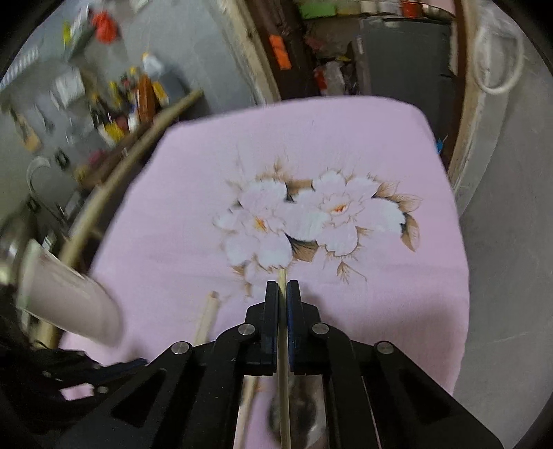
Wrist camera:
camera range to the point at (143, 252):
222 millimeters
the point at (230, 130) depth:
298 millimeters
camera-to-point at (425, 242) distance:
130 millimeters
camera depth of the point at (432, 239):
129 millimeters
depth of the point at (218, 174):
250 millimeters
